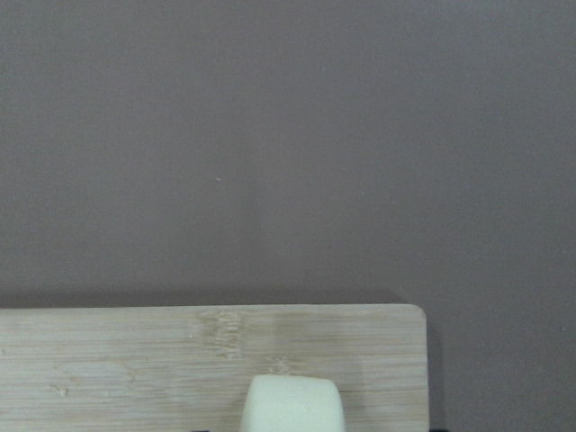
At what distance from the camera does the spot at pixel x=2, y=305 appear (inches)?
About 7.4 in.
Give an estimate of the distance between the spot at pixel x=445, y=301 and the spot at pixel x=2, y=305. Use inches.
About 8.0 in.
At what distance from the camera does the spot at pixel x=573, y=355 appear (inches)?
About 8.0 in.
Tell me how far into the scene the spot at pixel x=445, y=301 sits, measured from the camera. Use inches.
About 7.9 in.
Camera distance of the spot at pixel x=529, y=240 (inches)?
About 8.1 in.
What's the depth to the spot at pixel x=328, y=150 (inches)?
About 8.0 in.
